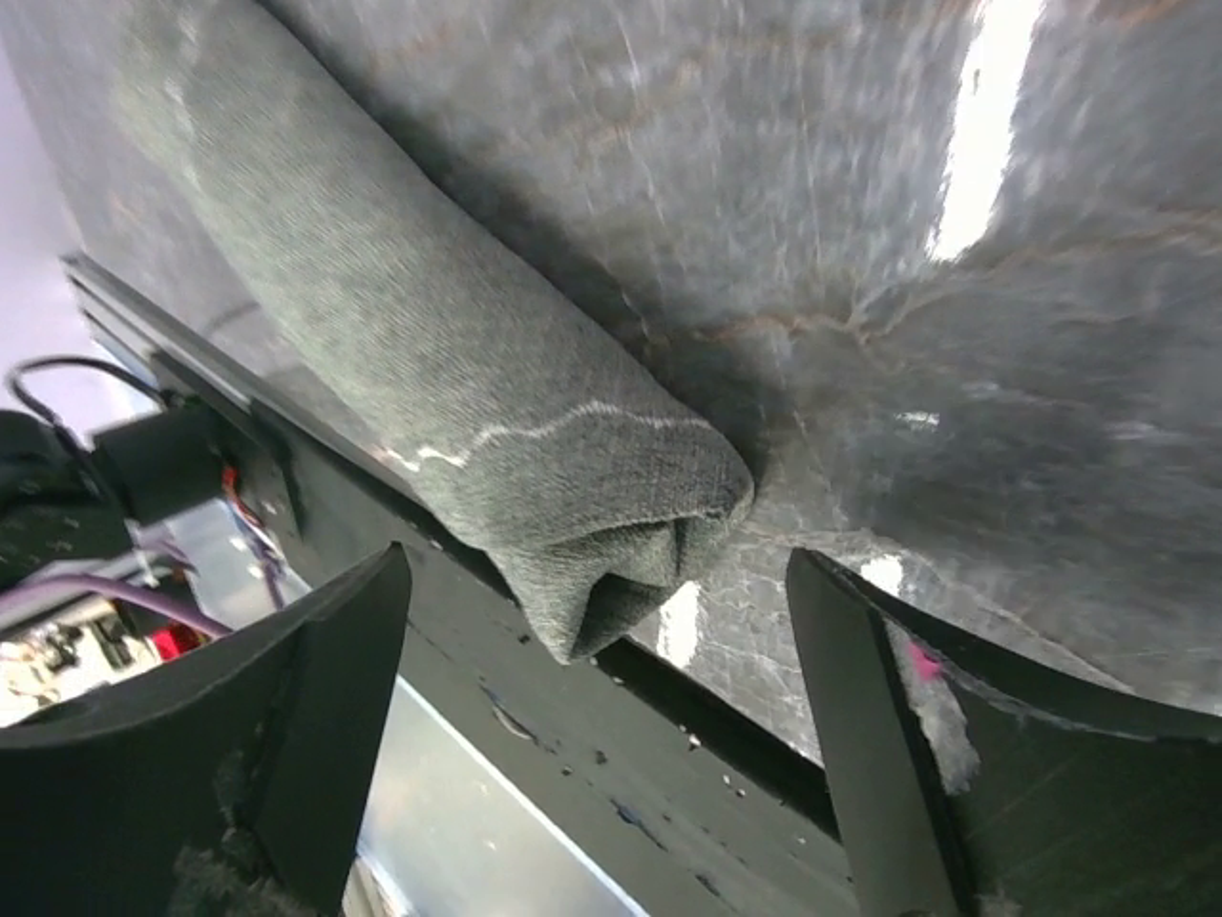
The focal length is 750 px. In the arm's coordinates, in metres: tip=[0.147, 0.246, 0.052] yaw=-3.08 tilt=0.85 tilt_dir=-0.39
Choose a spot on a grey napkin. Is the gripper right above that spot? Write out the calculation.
Grey napkin: at (541, 444)
Spot straight below the gripper: (601, 562)
Offset right in the image ≈ -0.013 m
Offset up in the image ≈ 0.023 m
Image right, in the arm's axes = (cos(yaw), sin(yaw)) = (cos(-3.08), sin(-3.08)) = (-0.998, -0.062)
Image up, in the arm's axes = (-sin(yaw), cos(yaw)) = (0.062, -0.998)
Move = offset right × image right + offset up × image up = -0.013 × (-0.998, -0.062) + 0.023 × (0.062, -0.998) = (0.014, -0.022) m
New position = tip + move = (0.147, 0.246) + (0.014, -0.022) = (0.161, 0.224) m
Length of the move = √(0.014² + (-0.022)²) = 0.026 m
Lined up (within 0.02 m)? 0.026 ≥ 0.02, so no
